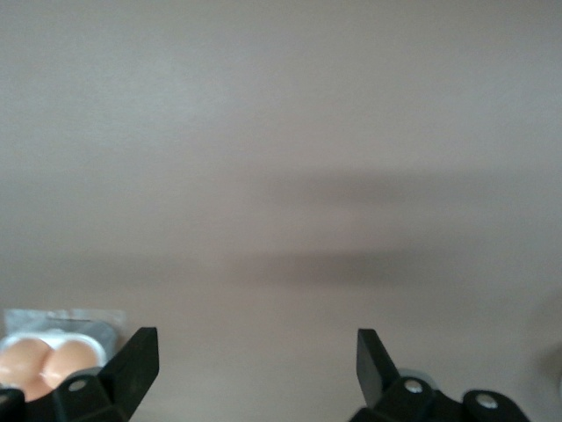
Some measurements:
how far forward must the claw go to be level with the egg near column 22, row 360 approximately 14.6 centimetres
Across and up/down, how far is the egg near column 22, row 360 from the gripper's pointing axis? 23.4 centimetres left, 9.7 centimetres down
